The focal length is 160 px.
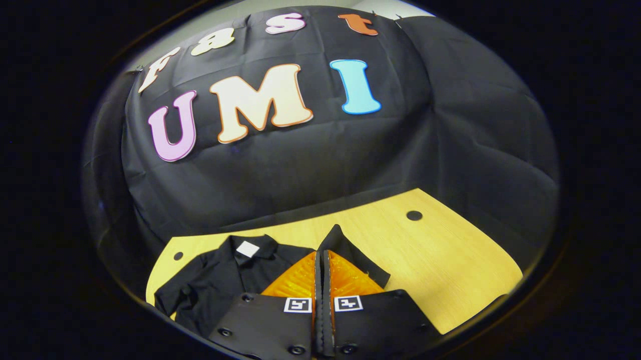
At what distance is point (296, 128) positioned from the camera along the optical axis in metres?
0.526

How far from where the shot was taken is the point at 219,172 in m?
0.527

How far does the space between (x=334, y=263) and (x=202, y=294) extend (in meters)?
0.331

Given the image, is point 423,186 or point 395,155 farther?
point 423,186

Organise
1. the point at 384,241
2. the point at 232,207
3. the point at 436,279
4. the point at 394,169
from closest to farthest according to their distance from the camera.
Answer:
the point at 436,279
the point at 384,241
the point at 232,207
the point at 394,169

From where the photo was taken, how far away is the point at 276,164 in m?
0.566

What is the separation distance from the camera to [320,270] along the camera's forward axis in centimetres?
10.8

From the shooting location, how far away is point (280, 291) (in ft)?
0.264

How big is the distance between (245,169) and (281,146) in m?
0.160

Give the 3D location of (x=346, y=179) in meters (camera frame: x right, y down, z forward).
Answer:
(0.119, -0.076, 0.654)

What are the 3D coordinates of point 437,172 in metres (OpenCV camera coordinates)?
(0.681, -0.148, 0.746)

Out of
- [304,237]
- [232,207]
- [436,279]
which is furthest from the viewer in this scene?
[232,207]

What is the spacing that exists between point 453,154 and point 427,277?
2.399 ft

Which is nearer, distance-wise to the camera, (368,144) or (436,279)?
(436,279)

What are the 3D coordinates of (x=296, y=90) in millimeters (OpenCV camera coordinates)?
(-71, -419, 470)

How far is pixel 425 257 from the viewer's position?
29.0 cm

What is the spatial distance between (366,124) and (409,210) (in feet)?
1.290

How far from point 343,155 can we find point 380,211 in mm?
276

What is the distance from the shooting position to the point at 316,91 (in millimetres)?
483

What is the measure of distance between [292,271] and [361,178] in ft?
2.022

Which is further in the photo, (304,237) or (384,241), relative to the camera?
(304,237)

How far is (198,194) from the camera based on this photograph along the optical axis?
1.760ft

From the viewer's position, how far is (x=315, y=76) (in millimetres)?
456
